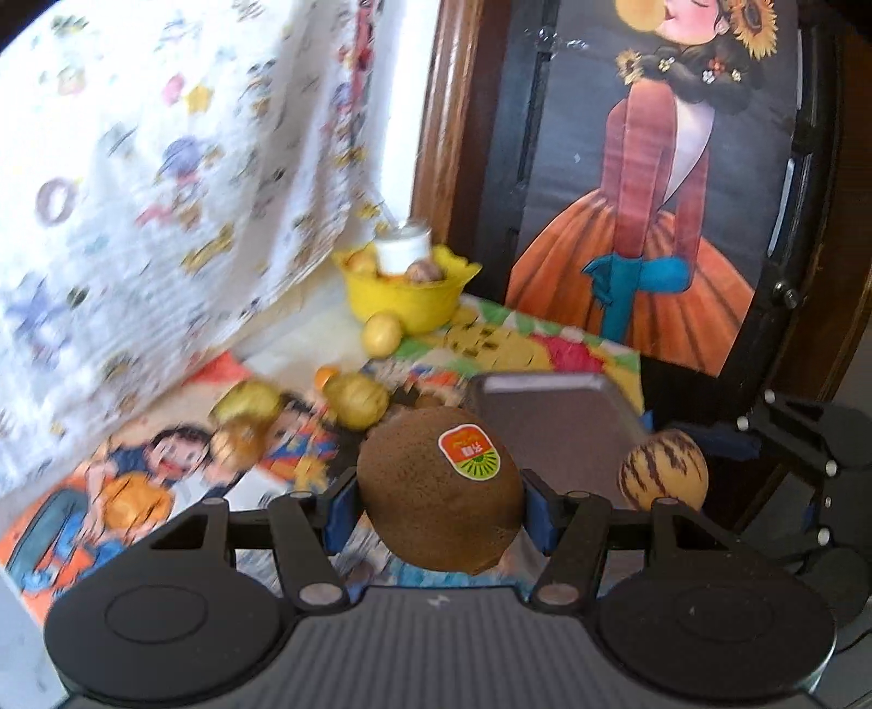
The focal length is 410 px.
**Question:** Which is more close to camera, the metal tray or the brown kiwi at (x=437, y=518)?
**Answer:** brown kiwi

**Question:** Find the distance between the yellow fruit at (x=382, y=331) and the camera. I need it in cm. Digits only.
**Answer:** 51.5

**Question:** Determine the physical width of the yellow fruit at (x=382, y=331). I need it in cm. Digits only.
**Answer:** 5.4

**Question:** Would you mind estimating how wide the brown kiwi at (x=437, y=518) is, in cm? Digits only.
**Answer:** 4.9

**Question:** The large painting is how far from the camera, in cm? Digits only.
**Answer:** 60.9

